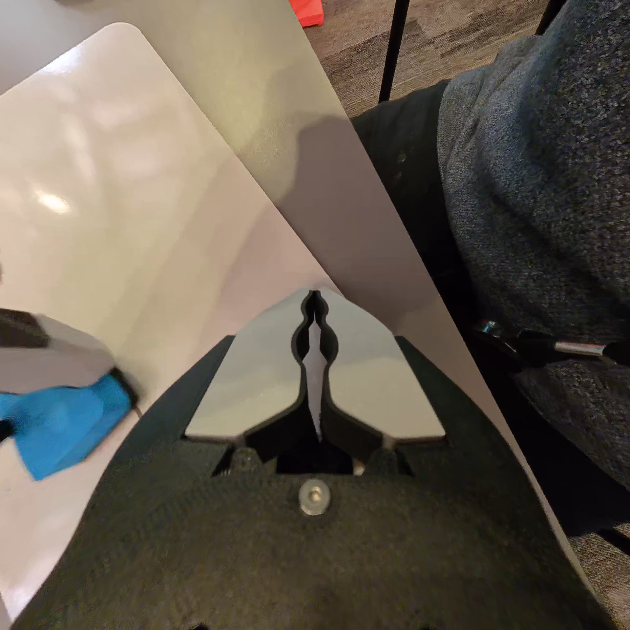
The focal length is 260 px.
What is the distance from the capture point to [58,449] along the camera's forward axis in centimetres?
12.1

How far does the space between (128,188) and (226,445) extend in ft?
0.593

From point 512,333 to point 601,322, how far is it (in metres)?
0.048

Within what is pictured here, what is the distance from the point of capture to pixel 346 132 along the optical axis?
16.3 cm

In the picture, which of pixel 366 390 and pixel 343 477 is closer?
pixel 343 477

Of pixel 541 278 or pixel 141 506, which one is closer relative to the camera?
pixel 141 506

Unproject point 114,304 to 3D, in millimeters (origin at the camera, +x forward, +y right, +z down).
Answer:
(155, -118, -6)

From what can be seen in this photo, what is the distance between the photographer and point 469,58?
103.7cm

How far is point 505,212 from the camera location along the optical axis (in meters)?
0.151

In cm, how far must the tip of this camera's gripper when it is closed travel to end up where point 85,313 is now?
13.6

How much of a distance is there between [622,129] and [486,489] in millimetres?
136

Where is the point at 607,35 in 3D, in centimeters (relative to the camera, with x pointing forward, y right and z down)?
(10.0, 11.0, -10.6)

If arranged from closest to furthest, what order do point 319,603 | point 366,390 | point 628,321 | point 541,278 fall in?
point 319,603 < point 366,390 < point 628,321 < point 541,278

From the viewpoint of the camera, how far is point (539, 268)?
0.138m

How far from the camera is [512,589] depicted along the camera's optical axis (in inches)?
1.54

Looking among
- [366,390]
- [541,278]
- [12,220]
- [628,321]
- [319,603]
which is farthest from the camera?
[12,220]

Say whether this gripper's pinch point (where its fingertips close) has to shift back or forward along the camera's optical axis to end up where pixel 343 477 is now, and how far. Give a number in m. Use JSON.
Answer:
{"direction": "back", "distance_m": 0.091}

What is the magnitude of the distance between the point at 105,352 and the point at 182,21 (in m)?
0.231

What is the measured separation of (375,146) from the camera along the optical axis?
0.268m

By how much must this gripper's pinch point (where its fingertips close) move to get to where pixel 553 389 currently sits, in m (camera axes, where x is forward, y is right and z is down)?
(0.013, 0.140, 0.054)

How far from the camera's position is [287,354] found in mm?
86

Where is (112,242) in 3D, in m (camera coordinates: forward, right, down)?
(0.161, -0.124, -0.044)

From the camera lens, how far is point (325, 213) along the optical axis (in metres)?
0.155

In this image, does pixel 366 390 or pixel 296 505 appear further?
pixel 366 390

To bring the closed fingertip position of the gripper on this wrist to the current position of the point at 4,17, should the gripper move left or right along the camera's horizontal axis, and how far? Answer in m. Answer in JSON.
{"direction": "left", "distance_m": 0.234}

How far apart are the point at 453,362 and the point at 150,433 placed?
13.3cm

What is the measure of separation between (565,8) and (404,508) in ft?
0.690
